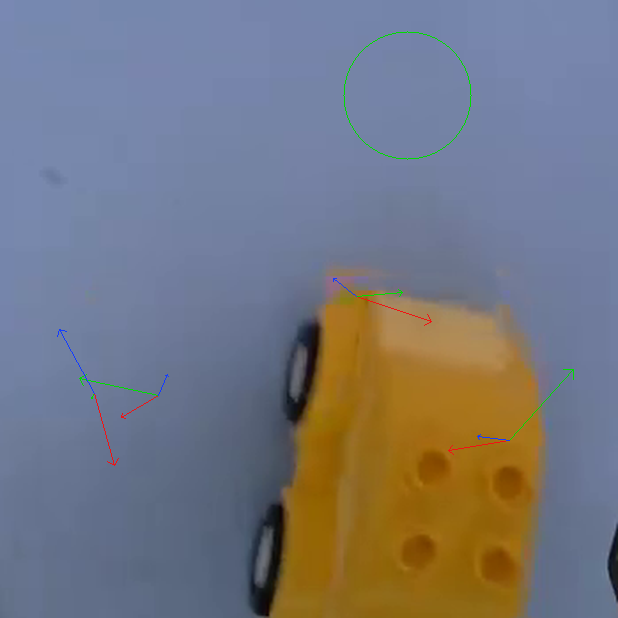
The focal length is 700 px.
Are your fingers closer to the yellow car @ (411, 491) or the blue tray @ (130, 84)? yellow car
